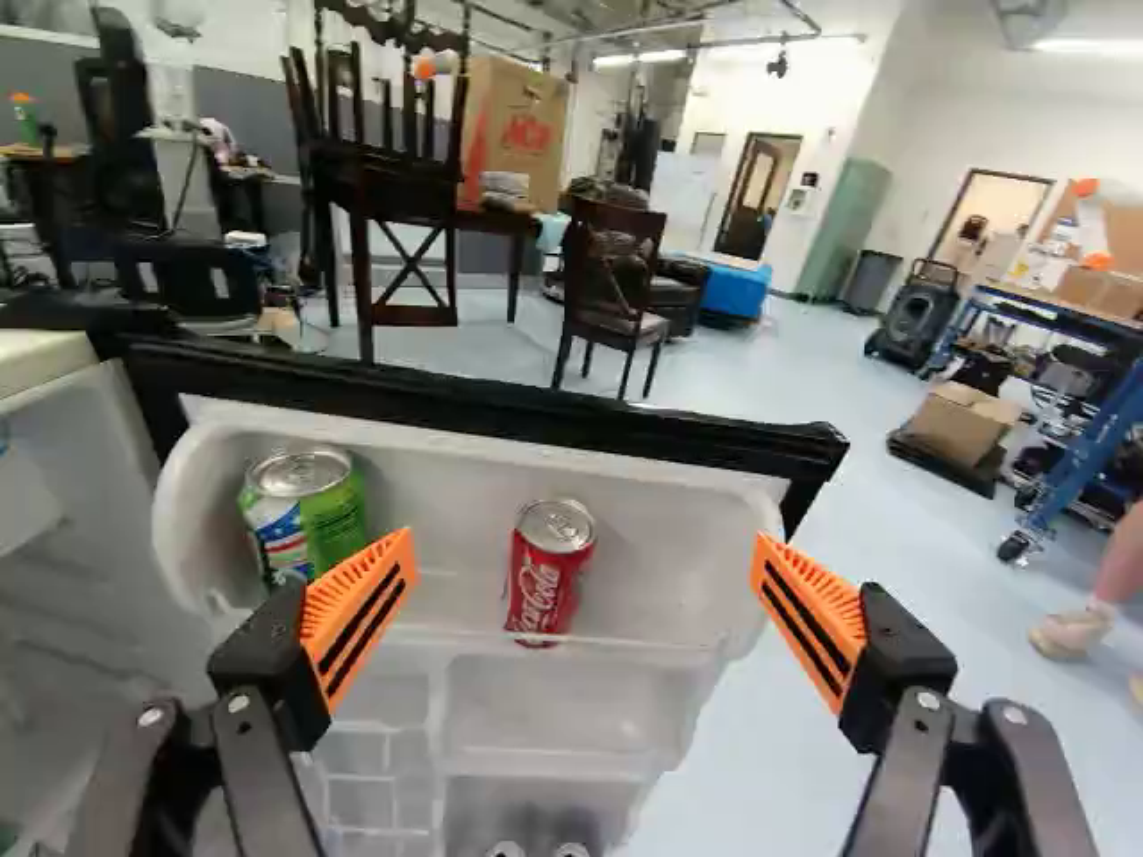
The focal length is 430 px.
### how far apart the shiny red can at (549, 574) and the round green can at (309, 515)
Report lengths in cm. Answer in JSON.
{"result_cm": 14.3}

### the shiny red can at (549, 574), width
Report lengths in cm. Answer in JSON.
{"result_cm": 4.7}

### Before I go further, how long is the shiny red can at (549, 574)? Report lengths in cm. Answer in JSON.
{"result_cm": 9.3}

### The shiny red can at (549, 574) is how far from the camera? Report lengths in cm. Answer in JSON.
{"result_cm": 27.0}

